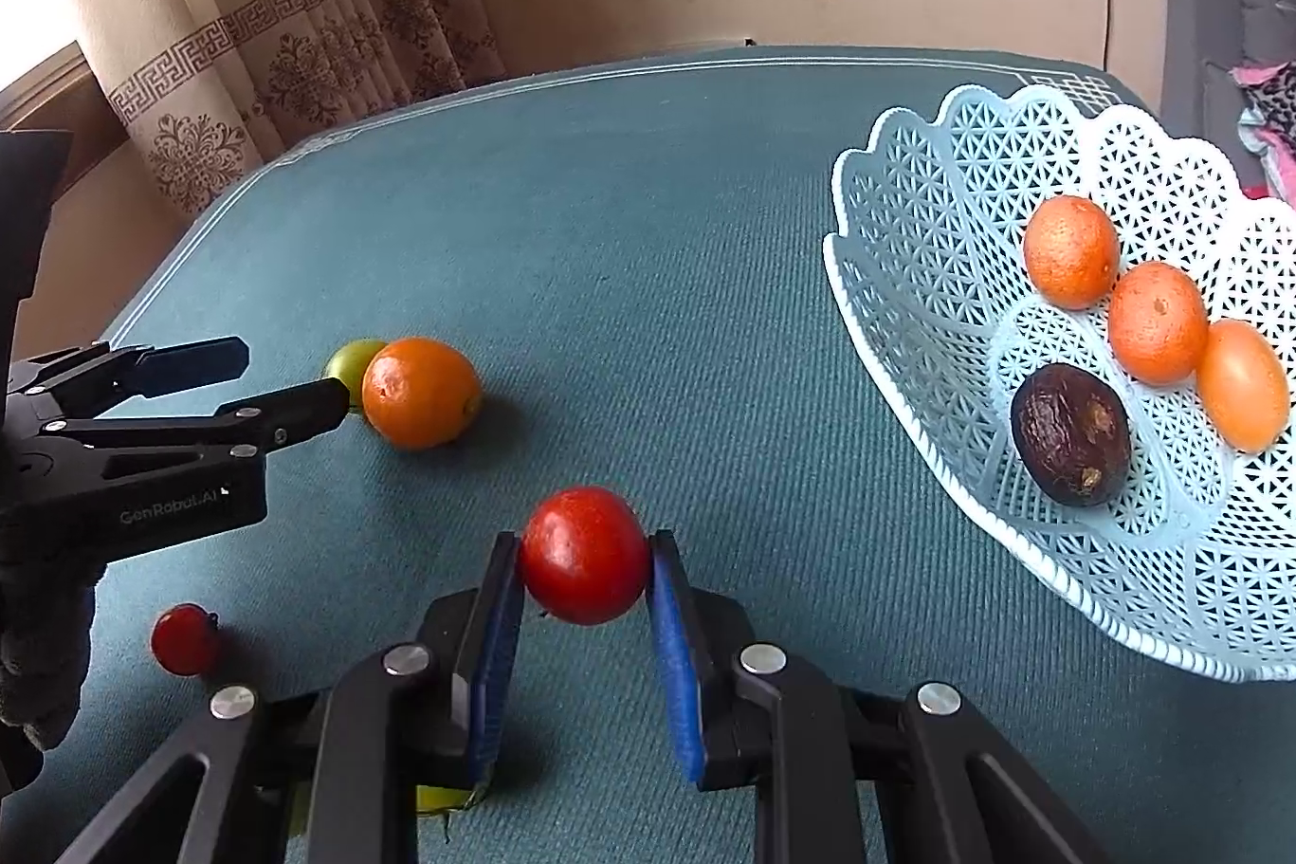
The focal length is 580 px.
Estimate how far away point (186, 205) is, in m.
0.561
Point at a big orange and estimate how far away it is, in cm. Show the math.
Position in the image: (424, 396)
Opposite edges: (379, 432), (459, 353)
Size in pixels = sqrt((459 - 379)^2 + (432 - 353)^2) = 112 px
True size: about 3.7 cm
Depth = focal length * true size / size in pixels = 580 * 3.7 / 112 = 19.2 cm
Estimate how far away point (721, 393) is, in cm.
18.0
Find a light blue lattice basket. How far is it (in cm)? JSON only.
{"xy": [950, 204], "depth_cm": 16.5}
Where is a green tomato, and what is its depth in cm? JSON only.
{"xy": [350, 362], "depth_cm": 20.1}
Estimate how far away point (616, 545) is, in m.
0.108
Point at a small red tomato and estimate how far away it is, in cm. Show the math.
Position in the image: (587, 563)
Opposite edges: (553, 494), (612, 618)
Size in pixels = sqrt((612 - 553)^2 + (618 - 494)^2) = 137 px
True size: about 2.7 cm
Depth = focal length * true size / size in pixels = 580 * 2.7 / 137 = 11.4 cm
